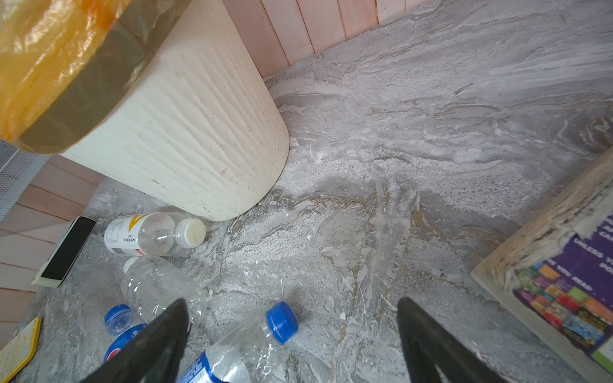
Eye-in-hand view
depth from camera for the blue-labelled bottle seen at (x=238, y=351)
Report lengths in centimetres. That's 19.7 centimetres.
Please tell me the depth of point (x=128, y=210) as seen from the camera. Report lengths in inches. Roughly 19.7 inches from the viewpoint.
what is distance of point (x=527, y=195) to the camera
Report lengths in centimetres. The camera is 18.7 centimetres from point (x=527, y=195).
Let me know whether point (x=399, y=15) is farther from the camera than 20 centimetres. Yes.
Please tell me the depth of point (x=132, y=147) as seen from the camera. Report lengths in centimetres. Somewhere near 19.5 centimetres.
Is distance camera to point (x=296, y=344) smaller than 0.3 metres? Yes.
